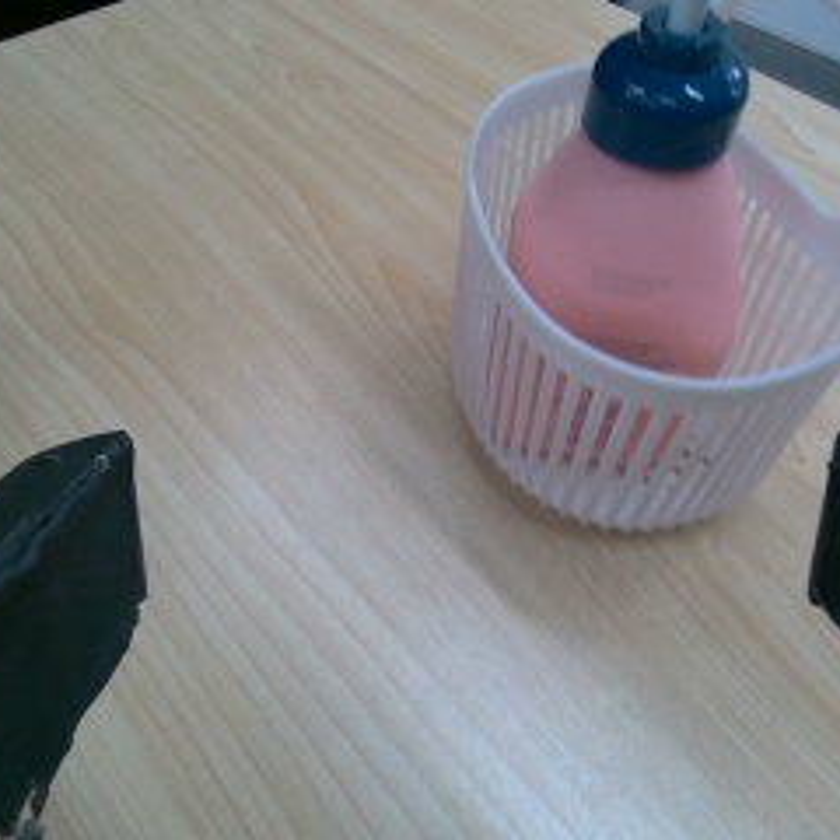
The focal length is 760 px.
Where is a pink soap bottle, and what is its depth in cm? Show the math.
Location: (624, 246)
Endpoints: (532, 183), (735, 190)
Apparent span = √((735 - 532)² + (190 - 183)²) = 203 px
Physical span ≈ 5.2 cm
Distance from the camera = focal length · physical span / apparent span = 760 · 5.2 / 203 = 19.5 cm
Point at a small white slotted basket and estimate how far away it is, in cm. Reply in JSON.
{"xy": [638, 446], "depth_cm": 20.2}
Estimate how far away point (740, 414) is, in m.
0.19
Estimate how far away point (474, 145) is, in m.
0.22
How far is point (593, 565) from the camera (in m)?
0.25
